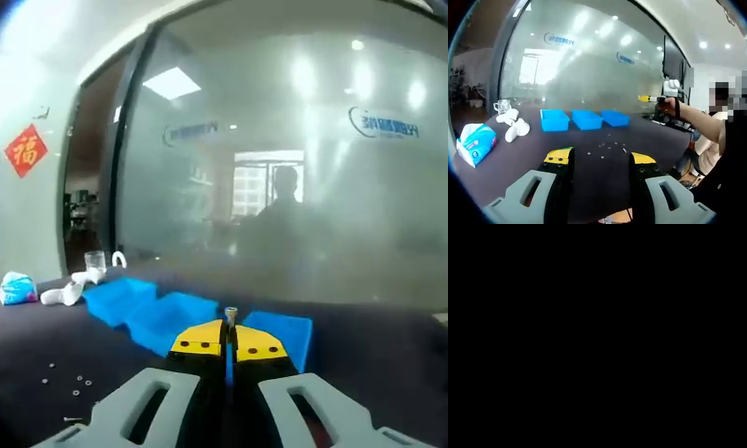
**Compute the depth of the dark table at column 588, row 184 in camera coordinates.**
7.0 in.

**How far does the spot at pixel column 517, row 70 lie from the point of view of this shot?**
20.1 in.

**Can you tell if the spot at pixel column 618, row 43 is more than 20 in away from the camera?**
Yes.

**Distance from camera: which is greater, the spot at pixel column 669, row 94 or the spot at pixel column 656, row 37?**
The spot at pixel column 656, row 37.

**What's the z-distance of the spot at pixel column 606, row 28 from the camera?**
27.7 in.

